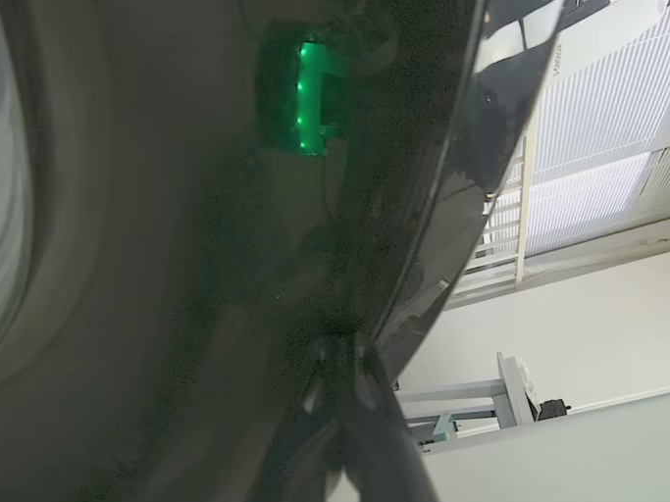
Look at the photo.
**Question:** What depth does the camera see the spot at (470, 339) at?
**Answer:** Roughly 2174 mm.

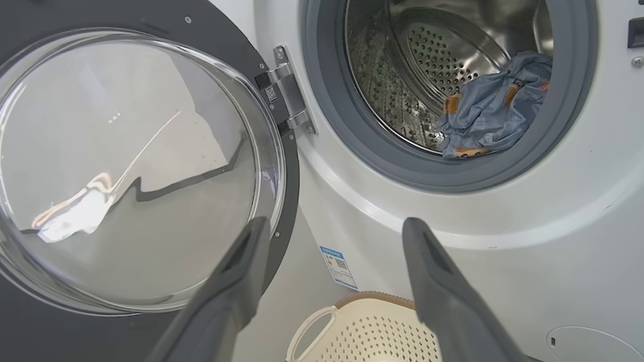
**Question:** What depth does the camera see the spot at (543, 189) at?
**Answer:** Roughly 326 mm.

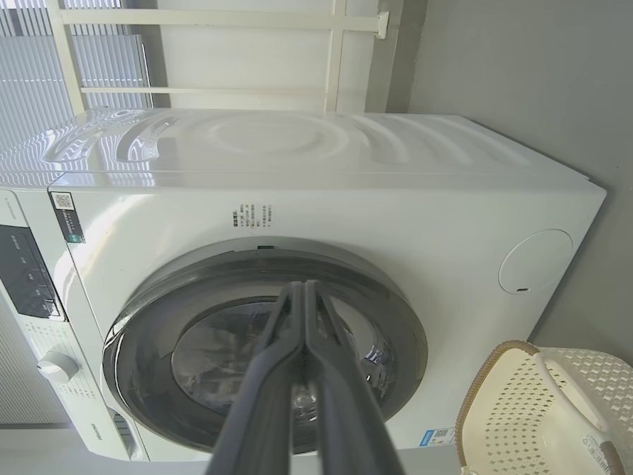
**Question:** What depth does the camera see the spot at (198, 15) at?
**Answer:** Roughly 909 mm.

